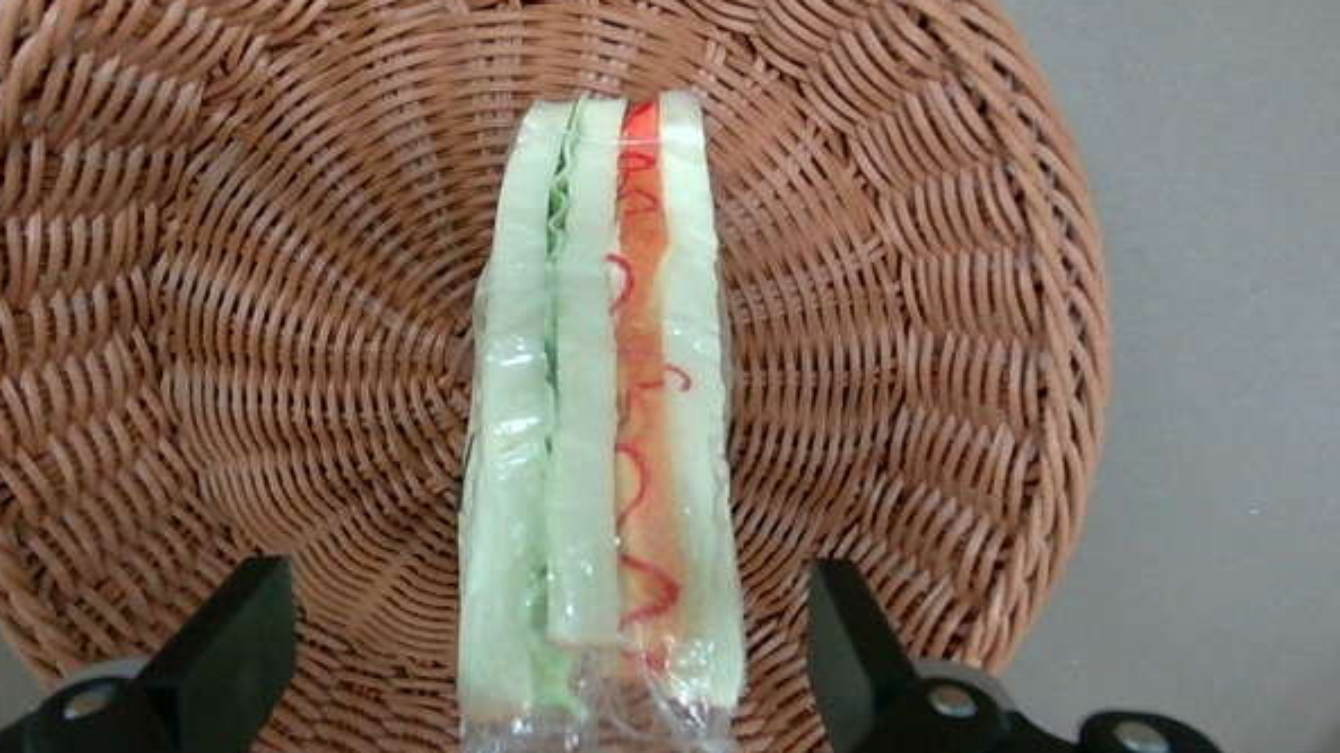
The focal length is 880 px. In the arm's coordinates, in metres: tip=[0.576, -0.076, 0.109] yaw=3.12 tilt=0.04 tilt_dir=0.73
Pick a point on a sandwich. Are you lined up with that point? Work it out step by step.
Sandwich: at (606, 417)
Going straight down, the gripper lands at: (558, 573)
Gap right in the image ≈ 0.008 m
Gap up in the image ≈ 0.026 m
Image right, in the arm's axes = (cos(yaw), sin(yaw)) = (cos(3.12), sin(3.12)) = (-1.000, 0.022)
Image up, in the arm's axes = (-sin(yaw), cos(yaw)) = (-0.022, -1.000)
Move = gap right × image right + gap up × image up = 0.008 × (-1.000, 0.022) + 0.026 × (-0.022, -1.000) = (-0.009, -0.026) m
Target = tip + move = (0.576, -0.076) + (-0.009, -0.026) = (0.567, -0.102) m
Distance to move = √((-0.009)² + (-0.026)²) = 0.028 m
Lined up (within 0.02 m)? 0.028 ≥ 0.02, so no
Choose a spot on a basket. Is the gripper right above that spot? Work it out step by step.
Basket: at (188, 191)
Going straight down, the gripper lands at: (558, 573)
Gap right in the image ≈ -0.114 m
Gap up in the image ≈ 0.064 m
Image right, in the arm's axes = (cos(yaw), sin(yaw)) = (cos(3.12), sin(3.12)) = (-1.000, 0.022)
Image up, in the arm's axes = (-sin(yaw), cos(yaw)) = (-0.022, -1.000)
Move = gap right × image right + gap up × image up = -0.114 × (-1.000, 0.022) + 0.064 × (-0.022, -1.000) = (0.113, -0.067) m
Target = tip + move = (0.576, -0.076) + (0.113, -0.067) = (0.689, -0.143) m
Distance to move = √(0.113² + (-0.067)²) = 0.131 m
Lined up (within 0.02 m)? 0.131 ≥ 0.02, so no
